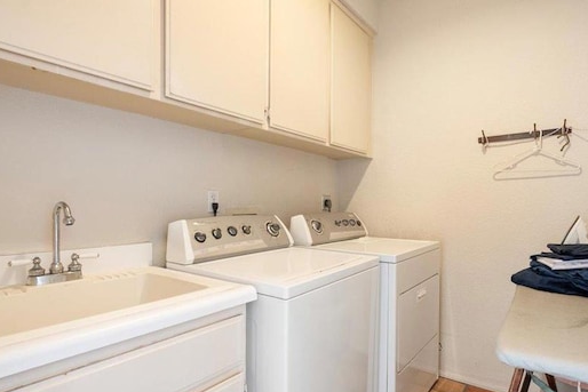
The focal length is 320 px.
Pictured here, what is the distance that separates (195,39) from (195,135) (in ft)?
1.59

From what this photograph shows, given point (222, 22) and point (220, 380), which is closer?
point (220, 380)

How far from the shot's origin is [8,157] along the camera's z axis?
1.08m

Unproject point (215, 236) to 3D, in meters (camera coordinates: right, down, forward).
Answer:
(-0.35, 0.18, 1.44)

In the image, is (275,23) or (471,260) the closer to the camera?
(275,23)

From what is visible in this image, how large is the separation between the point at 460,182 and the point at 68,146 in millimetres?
2111

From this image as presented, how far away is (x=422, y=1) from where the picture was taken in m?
2.26

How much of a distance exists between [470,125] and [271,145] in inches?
50.9

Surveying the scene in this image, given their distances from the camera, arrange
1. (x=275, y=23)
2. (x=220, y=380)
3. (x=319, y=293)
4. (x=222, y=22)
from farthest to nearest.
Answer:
(x=275, y=23), (x=222, y=22), (x=319, y=293), (x=220, y=380)

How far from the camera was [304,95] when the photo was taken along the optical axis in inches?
70.1

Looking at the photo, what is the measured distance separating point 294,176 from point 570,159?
5.25ft

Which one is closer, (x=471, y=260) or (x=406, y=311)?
(x=406, y=311)

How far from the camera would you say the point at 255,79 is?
149 centimetres

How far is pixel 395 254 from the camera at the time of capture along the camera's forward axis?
1.51 meters

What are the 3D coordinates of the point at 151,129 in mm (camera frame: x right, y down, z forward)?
(-624, -290, 1441)

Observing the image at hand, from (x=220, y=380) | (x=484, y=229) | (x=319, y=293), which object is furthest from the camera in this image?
(x=484, y=229)

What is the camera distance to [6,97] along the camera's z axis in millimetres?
1077

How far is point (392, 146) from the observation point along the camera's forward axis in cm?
236

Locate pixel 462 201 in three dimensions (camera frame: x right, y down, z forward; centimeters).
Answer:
(111, 4, 206)

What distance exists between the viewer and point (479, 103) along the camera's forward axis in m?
2.02

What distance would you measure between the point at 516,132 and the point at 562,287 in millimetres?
1060

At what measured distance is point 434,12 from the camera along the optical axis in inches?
87.1

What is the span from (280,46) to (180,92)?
0.66 m
